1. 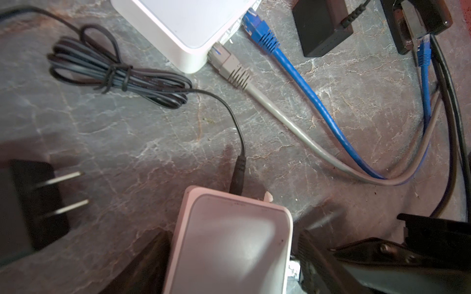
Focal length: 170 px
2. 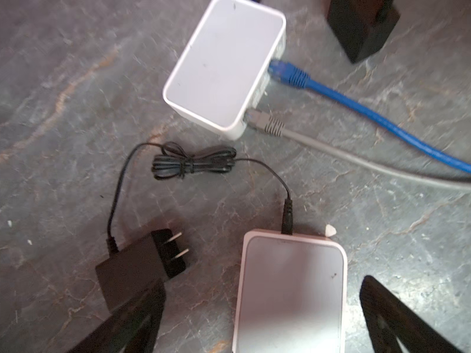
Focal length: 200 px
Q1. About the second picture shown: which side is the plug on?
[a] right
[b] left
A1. b

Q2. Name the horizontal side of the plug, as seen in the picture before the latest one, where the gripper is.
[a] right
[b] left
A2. a

